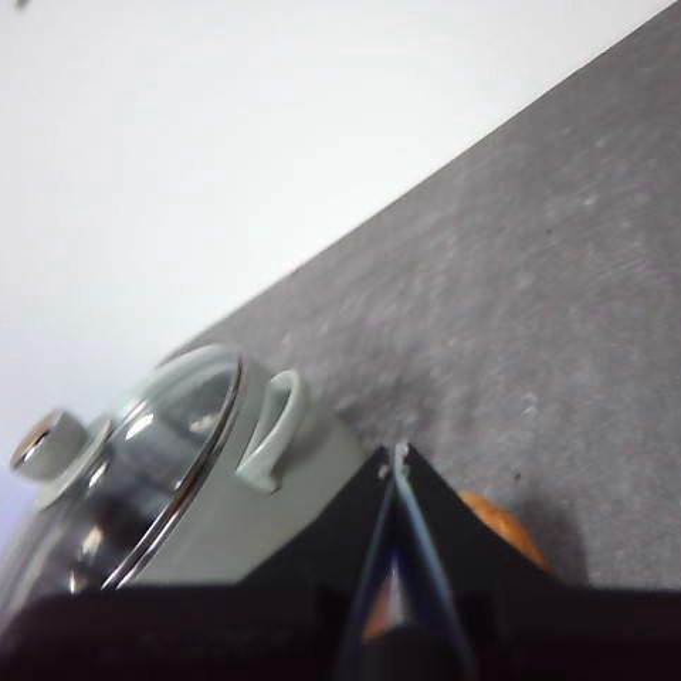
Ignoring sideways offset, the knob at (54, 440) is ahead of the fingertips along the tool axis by 21.4 centimetres.
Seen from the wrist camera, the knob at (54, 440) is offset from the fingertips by 19.9 centimetres left.
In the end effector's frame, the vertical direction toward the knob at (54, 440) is down.
